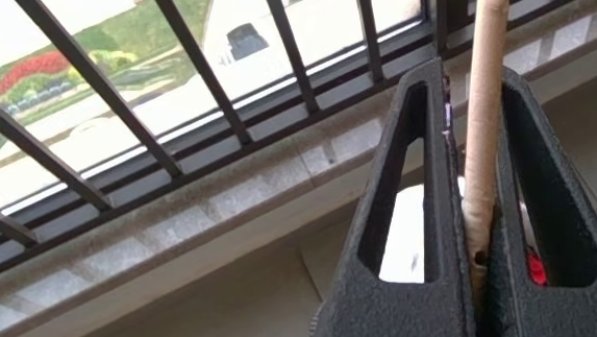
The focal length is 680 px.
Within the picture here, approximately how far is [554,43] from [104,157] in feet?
2.652

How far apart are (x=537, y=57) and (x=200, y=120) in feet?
1.994

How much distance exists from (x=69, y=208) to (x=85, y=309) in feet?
0.662

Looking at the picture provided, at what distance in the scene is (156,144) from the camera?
1.092m

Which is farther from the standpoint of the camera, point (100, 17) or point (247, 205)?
point (247, 205)

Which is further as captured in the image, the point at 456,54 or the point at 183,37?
the point at 456,54

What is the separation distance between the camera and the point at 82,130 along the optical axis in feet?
3.532

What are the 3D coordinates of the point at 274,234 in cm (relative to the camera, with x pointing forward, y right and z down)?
(134.9, -4.0, 12.2)

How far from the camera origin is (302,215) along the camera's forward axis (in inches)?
52.52

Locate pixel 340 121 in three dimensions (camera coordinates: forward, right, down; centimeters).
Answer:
(121.6, 7.8, -8.6)

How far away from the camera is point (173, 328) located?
140.7cm

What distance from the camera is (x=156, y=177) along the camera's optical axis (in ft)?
3.895

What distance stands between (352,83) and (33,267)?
1.999 feet

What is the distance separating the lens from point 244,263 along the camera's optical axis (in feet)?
4.676

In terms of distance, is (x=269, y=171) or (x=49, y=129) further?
(x=269, y=171)

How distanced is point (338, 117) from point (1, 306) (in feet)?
2.060

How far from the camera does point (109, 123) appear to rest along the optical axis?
1088 millimetres

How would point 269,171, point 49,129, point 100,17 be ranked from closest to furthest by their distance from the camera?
1. point 100,17
2. point 49,129
3. point 269,171

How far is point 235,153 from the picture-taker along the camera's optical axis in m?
1.174

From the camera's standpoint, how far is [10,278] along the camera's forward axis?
3.995 ft

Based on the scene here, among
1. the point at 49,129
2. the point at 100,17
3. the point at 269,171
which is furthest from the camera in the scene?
the point at 269,171

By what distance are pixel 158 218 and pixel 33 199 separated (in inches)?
7.71

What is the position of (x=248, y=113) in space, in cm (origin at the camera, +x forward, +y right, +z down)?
(119.5, -8.1, -9.8)
